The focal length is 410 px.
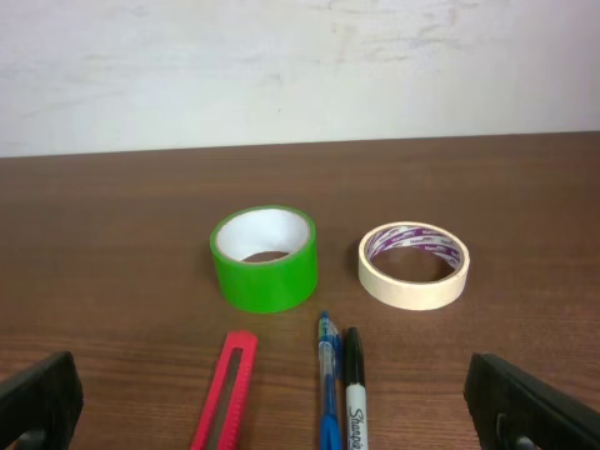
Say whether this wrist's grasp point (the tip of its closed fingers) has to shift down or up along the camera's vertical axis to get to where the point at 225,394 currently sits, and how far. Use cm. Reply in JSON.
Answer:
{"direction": "down", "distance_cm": 8.1}

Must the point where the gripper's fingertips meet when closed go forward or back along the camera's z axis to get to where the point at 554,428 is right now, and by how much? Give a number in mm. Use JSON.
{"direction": "back", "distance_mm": 25}

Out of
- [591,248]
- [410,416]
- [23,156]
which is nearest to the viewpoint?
[410,416]

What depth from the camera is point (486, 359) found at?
0.297 ft

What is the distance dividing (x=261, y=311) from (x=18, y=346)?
0.203 m

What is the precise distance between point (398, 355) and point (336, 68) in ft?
1.344

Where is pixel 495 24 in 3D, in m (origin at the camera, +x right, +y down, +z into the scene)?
(0.247, -0.254, 0.523)

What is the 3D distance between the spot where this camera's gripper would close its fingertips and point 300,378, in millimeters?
203

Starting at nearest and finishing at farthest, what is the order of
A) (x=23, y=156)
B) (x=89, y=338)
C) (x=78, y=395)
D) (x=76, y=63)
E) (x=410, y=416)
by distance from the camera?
1. (x=78, y=395)
2. (x=410, y=416)
3. (x=89, y=338)
4. (x=76, y=63)
5. (x=23, y=156)

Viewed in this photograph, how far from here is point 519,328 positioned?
1.020ft

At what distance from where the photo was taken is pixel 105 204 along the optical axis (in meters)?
0.508

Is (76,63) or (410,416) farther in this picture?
(76,63)

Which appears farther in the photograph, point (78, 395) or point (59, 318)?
point (59, 318)

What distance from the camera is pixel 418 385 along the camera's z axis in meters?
0.275

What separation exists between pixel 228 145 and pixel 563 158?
1.511 ft

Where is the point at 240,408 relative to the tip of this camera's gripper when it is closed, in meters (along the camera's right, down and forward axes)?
(-0.033, 0.085, 0.168)

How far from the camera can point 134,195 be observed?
0.522 metres

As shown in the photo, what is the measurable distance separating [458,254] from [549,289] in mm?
76

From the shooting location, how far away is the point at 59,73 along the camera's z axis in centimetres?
58.2

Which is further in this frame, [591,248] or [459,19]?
[459,19]

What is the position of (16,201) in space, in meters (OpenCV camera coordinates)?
(-0.389, -0.032, 0.532)

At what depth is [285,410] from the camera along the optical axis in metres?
0.264

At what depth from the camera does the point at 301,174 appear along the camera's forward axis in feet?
1.764

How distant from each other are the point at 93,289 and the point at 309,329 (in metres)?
0.211

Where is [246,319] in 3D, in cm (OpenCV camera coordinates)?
(-4.4, 7.8, 33.3)

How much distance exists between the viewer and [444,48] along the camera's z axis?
54.2 cm

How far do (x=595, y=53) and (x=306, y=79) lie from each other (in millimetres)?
371
